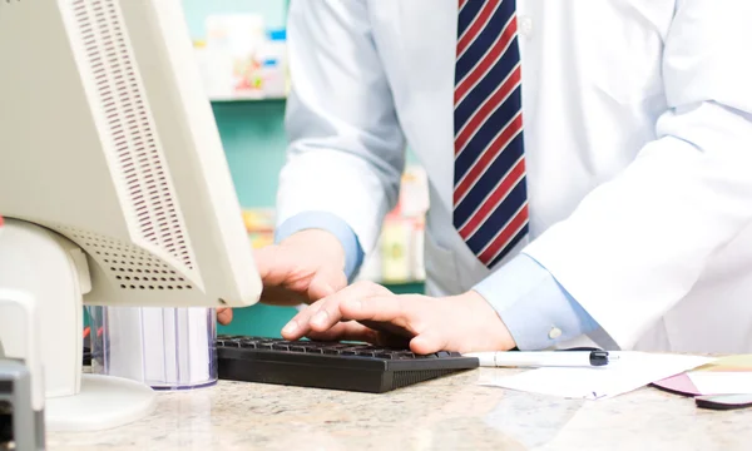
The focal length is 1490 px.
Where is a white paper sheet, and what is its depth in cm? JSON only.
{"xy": [598, 377], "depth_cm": 130.7}
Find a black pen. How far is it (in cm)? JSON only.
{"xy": [543, 358], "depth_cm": 139.0}
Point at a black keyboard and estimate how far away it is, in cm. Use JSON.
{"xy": [330, 363], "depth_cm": 129.2}
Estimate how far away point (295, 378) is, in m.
1.31
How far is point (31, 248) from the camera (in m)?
1.22
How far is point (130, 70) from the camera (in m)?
1.15
